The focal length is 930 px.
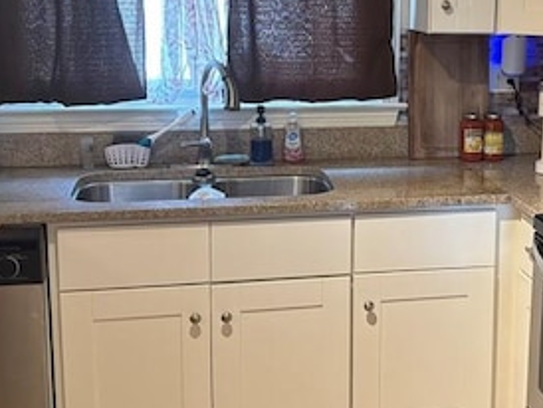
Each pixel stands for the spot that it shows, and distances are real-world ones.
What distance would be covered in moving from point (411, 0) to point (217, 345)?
137 centimetres

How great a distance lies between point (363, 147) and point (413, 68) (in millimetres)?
336

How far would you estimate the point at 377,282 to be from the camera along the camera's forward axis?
2794mm

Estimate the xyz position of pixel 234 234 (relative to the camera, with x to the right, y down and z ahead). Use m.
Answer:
(-0.10, 0.09, 2.72)

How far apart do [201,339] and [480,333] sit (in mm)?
849

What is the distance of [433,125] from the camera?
328 cm

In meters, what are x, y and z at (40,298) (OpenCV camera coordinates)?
(-0.62, 0.25, 2.69)

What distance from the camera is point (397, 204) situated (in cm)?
272

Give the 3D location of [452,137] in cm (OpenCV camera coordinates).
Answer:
(65, -24, 330)

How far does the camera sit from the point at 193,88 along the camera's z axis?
129 inches

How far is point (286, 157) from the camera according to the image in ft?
10.7

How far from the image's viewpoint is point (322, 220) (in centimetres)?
274

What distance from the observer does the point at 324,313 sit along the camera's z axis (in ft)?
9.20

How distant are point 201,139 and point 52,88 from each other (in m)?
0.50

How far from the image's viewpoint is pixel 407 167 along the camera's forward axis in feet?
10.4

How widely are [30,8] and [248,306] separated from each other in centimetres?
119

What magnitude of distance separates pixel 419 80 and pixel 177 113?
850mm

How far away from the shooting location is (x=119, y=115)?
323cm
